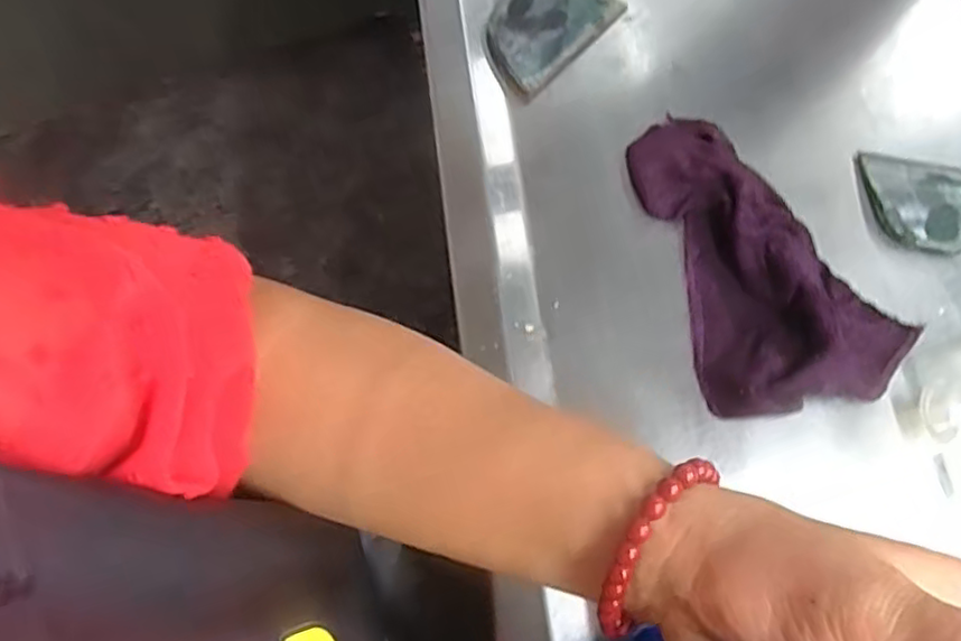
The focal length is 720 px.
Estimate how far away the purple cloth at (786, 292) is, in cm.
38.6
